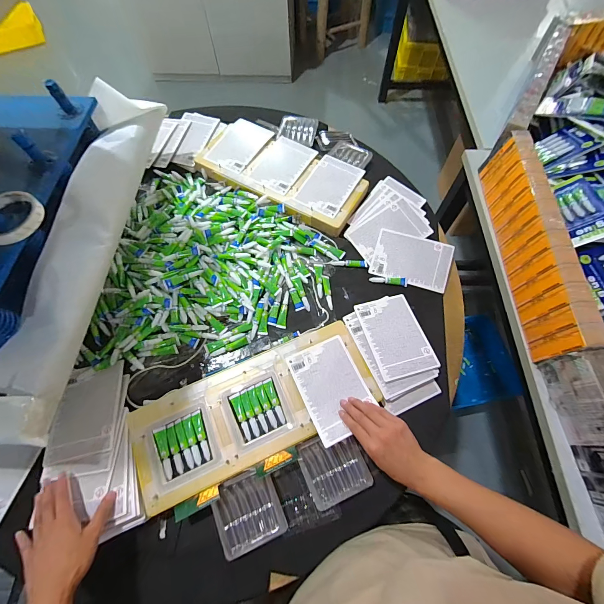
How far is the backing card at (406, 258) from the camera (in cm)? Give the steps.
Edge pixels: (374, 250), (450, 271)
Actual span ≈ 17.8 cm
Span in the image = sqrt((450 - 374)^2 + (271 - 250)^2) = 79 px
Focal length ≈ 300 px
Depth = focal length * actual span / span in the image = 300 * 17.8 / 79 = 67.6 cm
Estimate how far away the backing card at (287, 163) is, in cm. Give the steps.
Edge pixels: (297, 142), (262, 188)
Actual span ≈ 14.6 cm
Span in the image = sqrt((297 - 262)^2 + (188 - 142)^2) = 58 px
Depth = focal length * actual span / span in the image = 300 * 14.6 / 58 = 75.5 cm
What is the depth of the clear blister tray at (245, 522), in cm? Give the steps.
Edge pixels: (231, 479), (256, 548)
Actual span ≈ 12.0 cm
Span in the image = sqrt((256 - 231)^2 + (548 - 479)^2) = 73 px
Depth = focal length * actual span / span in the image = 300 * 12.0 / 73 = 49.3 cm
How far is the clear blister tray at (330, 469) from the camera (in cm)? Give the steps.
Edge pixels: (316, 437), (343, 501)
Actual span ≈ 12.0 cm
Span in the image = sqrt((343 - 316)^2 + (501 - 437)^2) = 69 px
Depth = focal length * actual span / span in the image = 300 * 12.0 / 69 = 52.2 cm
